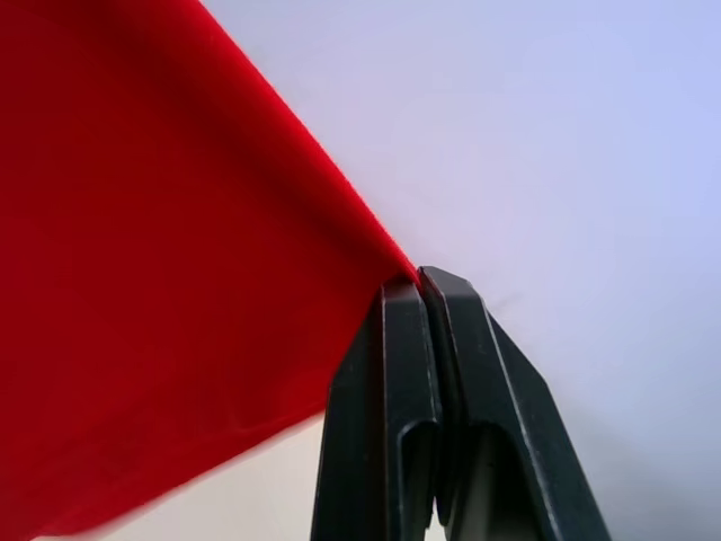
### Tell me the distance from the viewpoint to the spot at column 475, row 336.
1. 12.7cm
2. 6.9cm
2

### How much is the distance from the spot at column 475, row 336 to the spot at column 560, row 424? Answer in cm.
1.7cm

### From the spot at column 463, row 478, how far is the spot at column 483, row 372? Answer in cm.
1.5cm

### What's the range from the camera to the spot at column 433, row 462?
1. 6.1cm
2. 14.1cm
3. 9.3cm
4. 4.1cm
1

### I'm wondering how far the spot at column 469, row 494 is from the spot at column 433, row 462. Answer in cm.
0.7cm

### The spot at column 432, row 342 is how far from the camera?
1. 13.5cm
2. 7.2cm
2

### How much distance separates the camera from the spot at column 469, row 494?
1. 6.2cm
2. 9.7cm
1

